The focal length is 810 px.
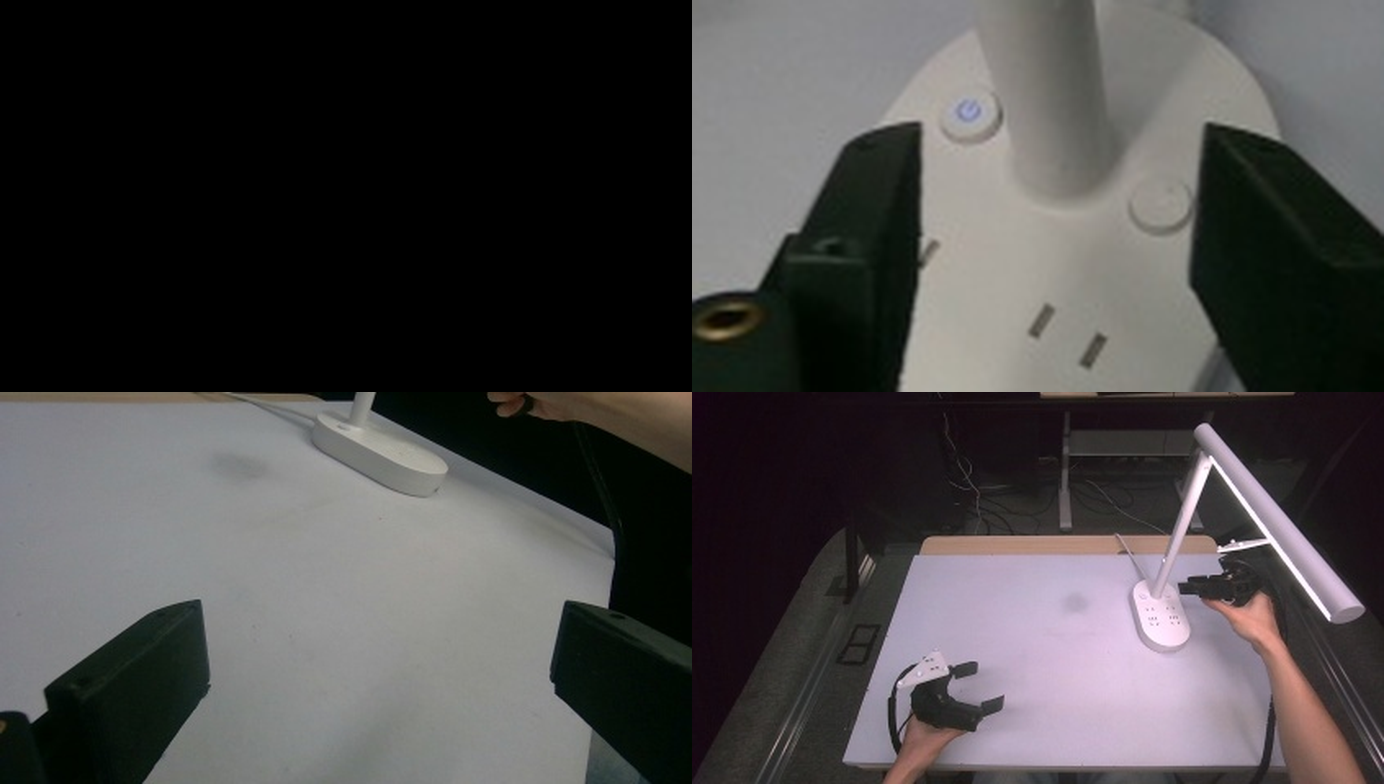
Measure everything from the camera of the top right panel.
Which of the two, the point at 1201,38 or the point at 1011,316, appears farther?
the point at 1201,38

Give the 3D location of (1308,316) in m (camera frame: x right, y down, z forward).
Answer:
(0.025, 0.011, 0.077)

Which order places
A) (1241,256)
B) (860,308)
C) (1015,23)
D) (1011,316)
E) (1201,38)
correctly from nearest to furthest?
(860,308), (1241,256), (1015,23), (1011,316), (1201,38)

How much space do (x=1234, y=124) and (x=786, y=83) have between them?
0.466 ft

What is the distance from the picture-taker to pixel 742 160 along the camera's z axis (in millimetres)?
243

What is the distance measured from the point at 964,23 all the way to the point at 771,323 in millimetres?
197

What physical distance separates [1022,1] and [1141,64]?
0.083 meters

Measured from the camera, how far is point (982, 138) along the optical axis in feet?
0.649

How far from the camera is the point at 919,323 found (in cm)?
17.9

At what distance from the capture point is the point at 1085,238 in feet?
0.599

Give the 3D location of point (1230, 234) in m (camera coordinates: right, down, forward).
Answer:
(0.021, 0.004, 0.093)

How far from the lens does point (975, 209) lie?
0.623ft

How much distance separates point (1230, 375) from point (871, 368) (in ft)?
0.449

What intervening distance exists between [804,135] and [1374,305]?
0.199 metres

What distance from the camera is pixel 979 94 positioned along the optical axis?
0.666 feet

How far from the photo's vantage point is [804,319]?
0.071 meters

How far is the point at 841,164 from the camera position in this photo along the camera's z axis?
0.291 ft

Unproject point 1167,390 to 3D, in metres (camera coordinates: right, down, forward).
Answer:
(0.026, 0.039, 0.168)

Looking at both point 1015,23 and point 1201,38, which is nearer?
point 1015,23

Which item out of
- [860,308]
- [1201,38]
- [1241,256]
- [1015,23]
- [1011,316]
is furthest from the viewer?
[1201,38]

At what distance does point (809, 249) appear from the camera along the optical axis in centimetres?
7.1

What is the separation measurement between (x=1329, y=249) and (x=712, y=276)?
194 millimetres

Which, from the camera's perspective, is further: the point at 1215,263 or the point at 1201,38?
the point at 1201,38
